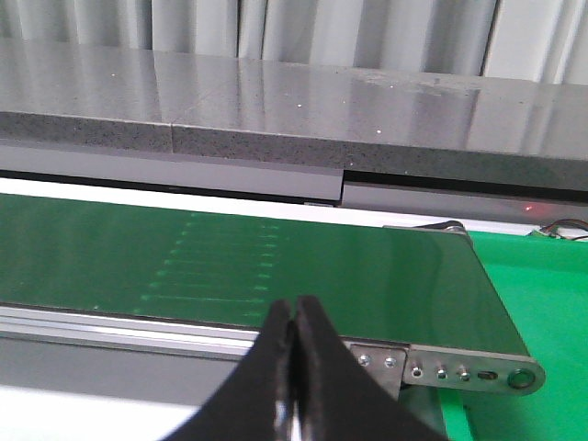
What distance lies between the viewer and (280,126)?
1.936ft

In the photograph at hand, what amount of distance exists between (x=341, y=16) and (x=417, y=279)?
86.7 centimetres

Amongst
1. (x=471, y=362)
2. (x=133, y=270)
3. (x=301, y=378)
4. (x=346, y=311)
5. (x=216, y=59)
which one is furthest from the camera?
(x=216, y=59)

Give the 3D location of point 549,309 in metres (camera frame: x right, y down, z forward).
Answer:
(0.243, 0.093, 0.429)

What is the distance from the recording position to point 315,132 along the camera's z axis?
0.57 metres

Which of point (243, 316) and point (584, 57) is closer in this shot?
point (243, 316)

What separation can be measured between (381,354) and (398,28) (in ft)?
3.14

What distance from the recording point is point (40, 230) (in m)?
0.37

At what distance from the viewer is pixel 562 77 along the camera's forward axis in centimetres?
106.8

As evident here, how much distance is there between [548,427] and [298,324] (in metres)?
0.30

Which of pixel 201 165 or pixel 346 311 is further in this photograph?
pixel 201 165

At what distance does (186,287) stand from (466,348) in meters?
0.18

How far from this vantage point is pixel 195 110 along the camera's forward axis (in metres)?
0.63

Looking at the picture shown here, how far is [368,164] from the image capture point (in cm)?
56.5

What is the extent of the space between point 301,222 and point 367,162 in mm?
194

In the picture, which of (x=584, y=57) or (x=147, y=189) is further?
(x=584, y=57)

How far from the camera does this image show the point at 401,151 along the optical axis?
55.3 cm

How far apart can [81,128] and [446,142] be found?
1.508ft

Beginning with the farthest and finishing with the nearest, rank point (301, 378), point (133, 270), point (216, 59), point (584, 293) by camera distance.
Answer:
1. point (216, 59)
2. point (584, 293)
3. point (133, 270)
4. point (301, 378)

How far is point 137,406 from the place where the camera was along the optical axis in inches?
12.19

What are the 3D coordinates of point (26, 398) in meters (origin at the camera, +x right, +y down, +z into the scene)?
(-0.179, 0.128, 0.309)

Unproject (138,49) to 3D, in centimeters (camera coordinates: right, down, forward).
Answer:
(-35.7, -37.5, 106.5)

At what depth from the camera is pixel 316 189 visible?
1.968ft
